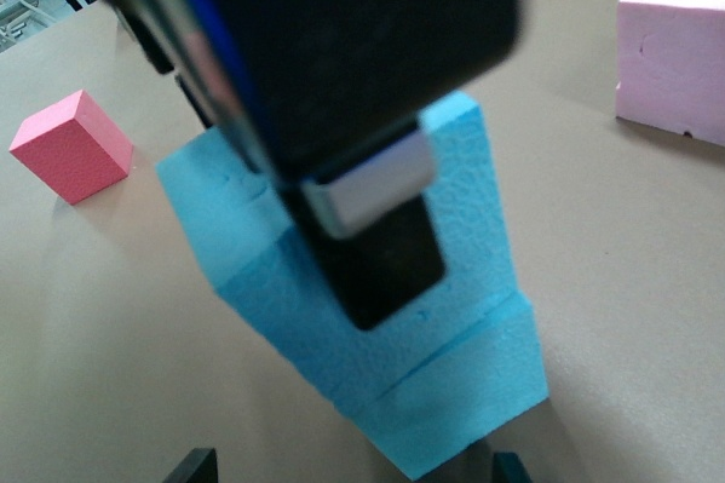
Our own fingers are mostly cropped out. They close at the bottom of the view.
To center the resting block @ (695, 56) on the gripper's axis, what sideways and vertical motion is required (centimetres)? Go 14.3 cm right and 15.6 cm up.
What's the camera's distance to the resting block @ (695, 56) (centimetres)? It's roughly 20.0 cm from the lens.
